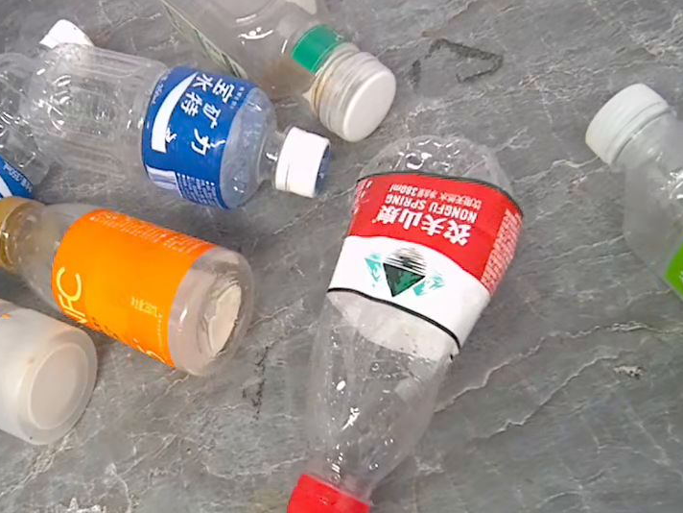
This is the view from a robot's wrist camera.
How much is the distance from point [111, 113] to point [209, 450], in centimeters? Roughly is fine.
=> ~17 cm
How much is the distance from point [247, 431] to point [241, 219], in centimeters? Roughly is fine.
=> ~11 cm
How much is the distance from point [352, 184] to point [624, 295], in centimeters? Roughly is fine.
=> ~14 cm
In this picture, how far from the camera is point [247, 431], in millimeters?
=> ~311 mm
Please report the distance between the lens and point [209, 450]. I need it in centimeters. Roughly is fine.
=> ~31 cm
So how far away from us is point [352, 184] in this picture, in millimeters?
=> ~358 mm
